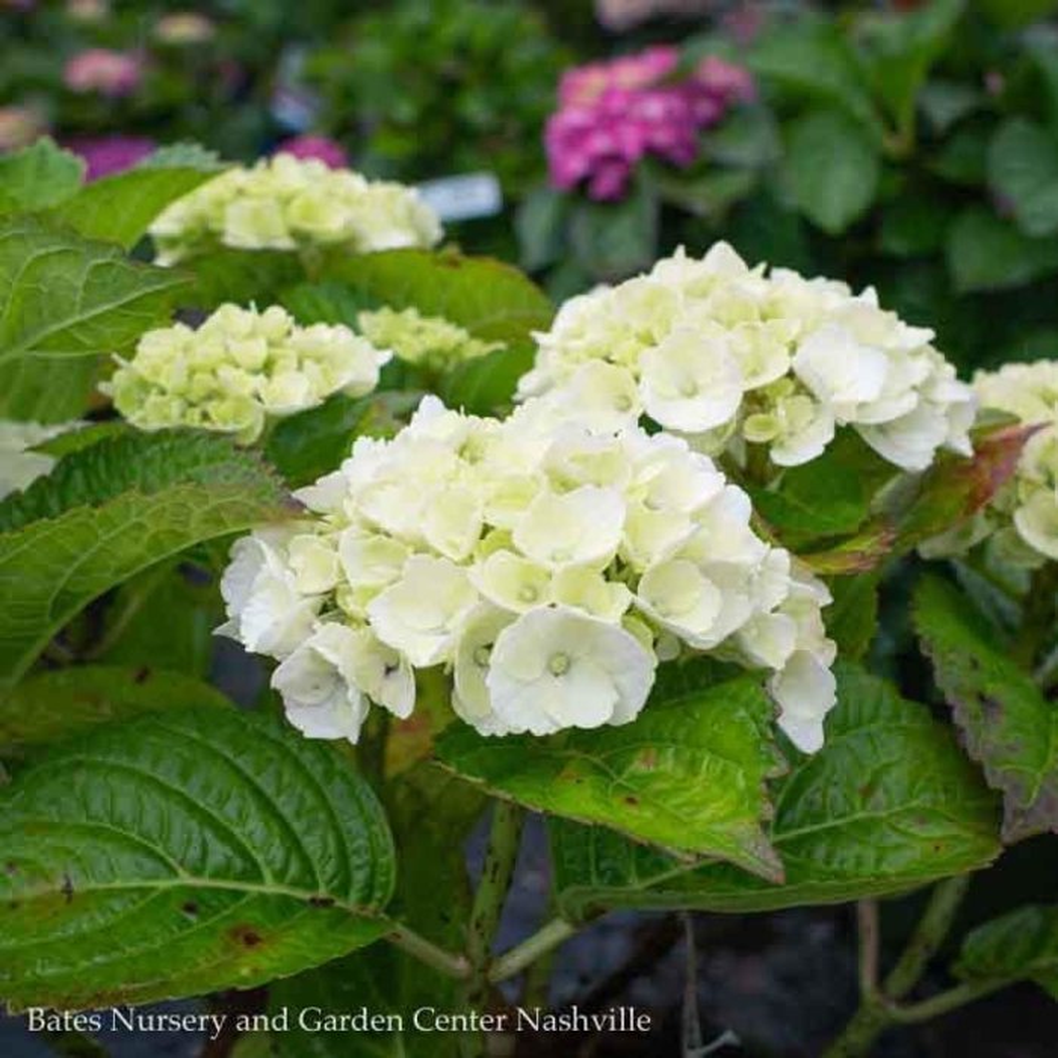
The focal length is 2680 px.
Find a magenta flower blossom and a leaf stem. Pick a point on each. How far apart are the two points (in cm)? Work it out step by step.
Magenta flower blossom: pixel (635, 117), depth ≈ 147.8 cm
Leaf stem: pixel (493, 886), depth ≈ 69.6 cm
Difference across the image ≈ 32.7 cm
Depth difference = 147.8 - 69.6 = 78.2 cm
Total distance = √(difference across the image² + depth difference²) = √(32.7² + 78.2²) = 84.8 cm
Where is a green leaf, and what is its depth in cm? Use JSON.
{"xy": [818, 824], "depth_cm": 69.9}
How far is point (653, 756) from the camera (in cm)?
64.1
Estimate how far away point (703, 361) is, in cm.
71.2
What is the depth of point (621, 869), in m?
0.687
